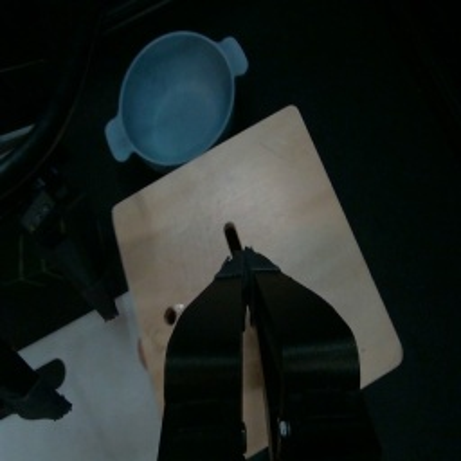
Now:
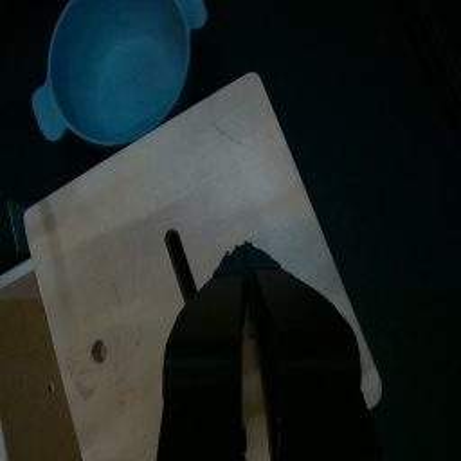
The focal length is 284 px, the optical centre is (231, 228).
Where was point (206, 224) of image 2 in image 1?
[256, 219]
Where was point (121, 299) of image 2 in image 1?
[188, 276]
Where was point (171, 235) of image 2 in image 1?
[229, 226]
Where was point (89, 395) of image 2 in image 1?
[161, 350]
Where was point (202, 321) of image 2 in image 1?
on the gripper
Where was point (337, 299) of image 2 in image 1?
[363, 280]
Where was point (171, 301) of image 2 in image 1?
hidden
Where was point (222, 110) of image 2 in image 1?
[268, 133]
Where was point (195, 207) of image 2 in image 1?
[247, 206]
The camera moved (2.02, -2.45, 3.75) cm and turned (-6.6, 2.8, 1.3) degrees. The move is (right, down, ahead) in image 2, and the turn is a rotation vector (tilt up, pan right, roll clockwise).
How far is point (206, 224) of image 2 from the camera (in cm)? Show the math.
Match in image 1: (256, 219)
Lens distortion: small
With the camera's turn undone = (256, 219) rotated by (6.6, -2.8, -1.3) degrees = (242, 186)
Shift in y = 186 - 224 = -38 px
Pixels from centre = 186 - 228 = -42 px
Depth = (focal length * move down - pixels from centre * move ahead) / shift = (284 * (-2.45) - (-42) * 3.75) / (-38) = (-695.8 - (-157.5)) / (-38) = -538.3 / (-38) = 14.2 cm
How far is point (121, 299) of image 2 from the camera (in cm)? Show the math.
Match in image 1: (188, 276)
Lens distortion: small, but non-square pixels can throw off triangulation
Depth by eye ≈ 14.4 cm
